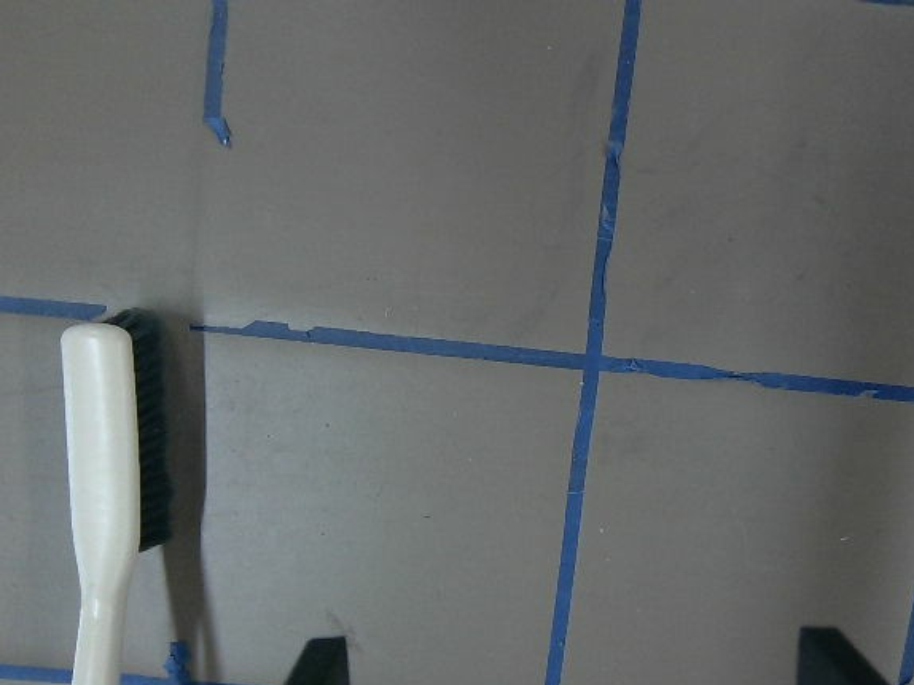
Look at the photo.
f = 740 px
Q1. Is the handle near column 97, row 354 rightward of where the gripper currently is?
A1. no

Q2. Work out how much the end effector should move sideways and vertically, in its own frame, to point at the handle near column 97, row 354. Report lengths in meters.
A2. left by 0.238 meters, up by 0.046 meters

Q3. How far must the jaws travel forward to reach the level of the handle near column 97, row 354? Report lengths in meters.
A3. around 0.247 meters

